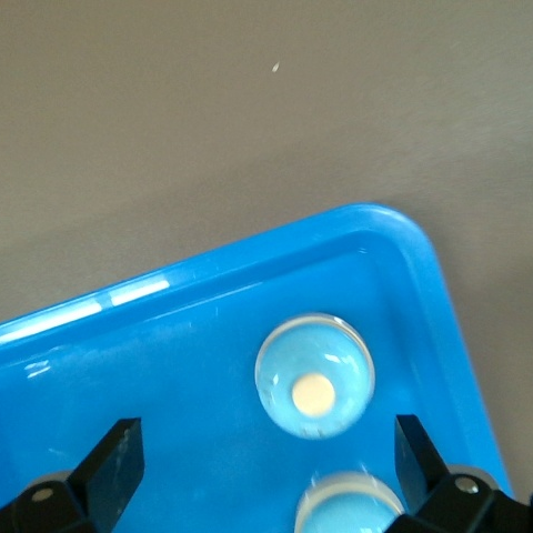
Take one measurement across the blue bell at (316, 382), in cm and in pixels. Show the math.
Actual size ~ 6.2 cm
Endpoints: (295, 318), (334, 435)
Apparent size = sqrt((334 - 295)**2 + (435 - 318)**2) = 123 px
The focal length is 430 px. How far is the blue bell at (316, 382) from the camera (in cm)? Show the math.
Distance from the camera = focal length * actual size / apparent size = 430 * 6.2 / 123 = 21.7 cm
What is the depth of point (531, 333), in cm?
23.9
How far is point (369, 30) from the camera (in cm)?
23.6
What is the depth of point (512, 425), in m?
0.242
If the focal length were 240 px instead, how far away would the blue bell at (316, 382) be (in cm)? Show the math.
Distance from the camera = focal length * actual size / apparent size = 240 * 6.2 / 123 = 12.1 cm
